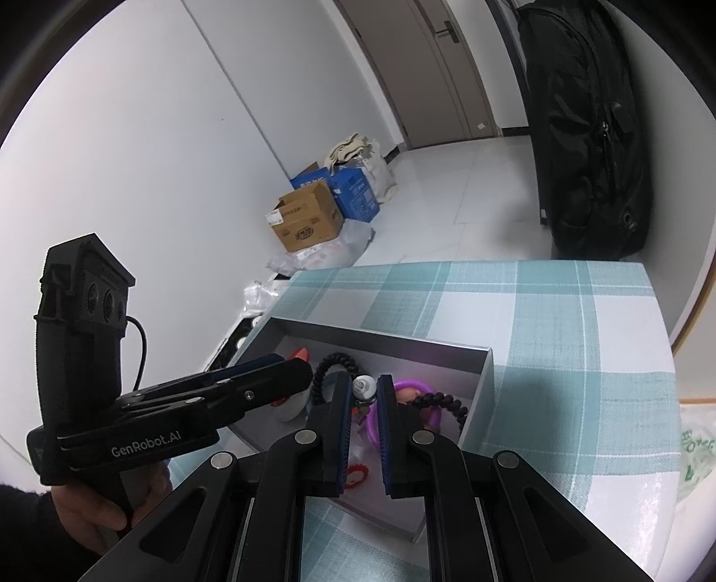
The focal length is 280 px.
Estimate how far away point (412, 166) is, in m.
1.83
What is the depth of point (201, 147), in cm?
84.4
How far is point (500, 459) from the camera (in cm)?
6.5
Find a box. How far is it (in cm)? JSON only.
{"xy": [307, 217], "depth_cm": 108.1}
